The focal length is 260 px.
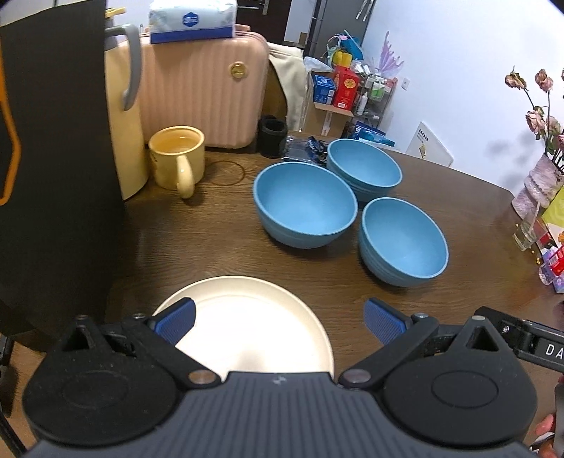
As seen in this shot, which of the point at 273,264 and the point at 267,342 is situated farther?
the point at 273,264

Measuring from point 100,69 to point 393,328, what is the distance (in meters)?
0.345

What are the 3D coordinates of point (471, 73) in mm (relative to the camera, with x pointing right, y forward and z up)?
(978, 925, 815)

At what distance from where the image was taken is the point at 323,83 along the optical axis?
1730 millimetres

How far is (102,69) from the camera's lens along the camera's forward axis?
0.201 metres

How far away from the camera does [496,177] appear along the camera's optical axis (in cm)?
85.0

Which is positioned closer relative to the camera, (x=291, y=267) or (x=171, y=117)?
(x=291, y=267)

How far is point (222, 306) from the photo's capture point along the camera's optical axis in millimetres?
293

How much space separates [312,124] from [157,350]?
205.2cm

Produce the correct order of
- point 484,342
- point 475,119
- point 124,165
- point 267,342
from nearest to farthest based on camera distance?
point 484,342
point 267,342
point 124,165
point 475,119

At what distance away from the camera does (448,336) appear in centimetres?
7.8

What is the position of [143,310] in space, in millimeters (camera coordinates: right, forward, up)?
(-172, 285, -99)

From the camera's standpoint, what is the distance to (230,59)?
365 millimetres

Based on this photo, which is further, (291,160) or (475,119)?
(475,119)

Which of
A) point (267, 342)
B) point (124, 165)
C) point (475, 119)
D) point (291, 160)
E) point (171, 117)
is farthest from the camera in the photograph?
point (475, 119)

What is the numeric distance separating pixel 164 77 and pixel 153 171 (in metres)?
0.171

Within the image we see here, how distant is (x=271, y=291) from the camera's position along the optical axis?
296 millimetres

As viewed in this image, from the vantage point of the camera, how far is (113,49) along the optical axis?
21.6cm

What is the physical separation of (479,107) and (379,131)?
102.0 centimetres

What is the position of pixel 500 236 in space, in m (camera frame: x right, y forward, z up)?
(0.583, 0.528, -0.016)

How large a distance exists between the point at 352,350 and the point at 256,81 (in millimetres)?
440

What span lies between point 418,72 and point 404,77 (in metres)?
0.194

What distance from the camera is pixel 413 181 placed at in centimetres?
58.1
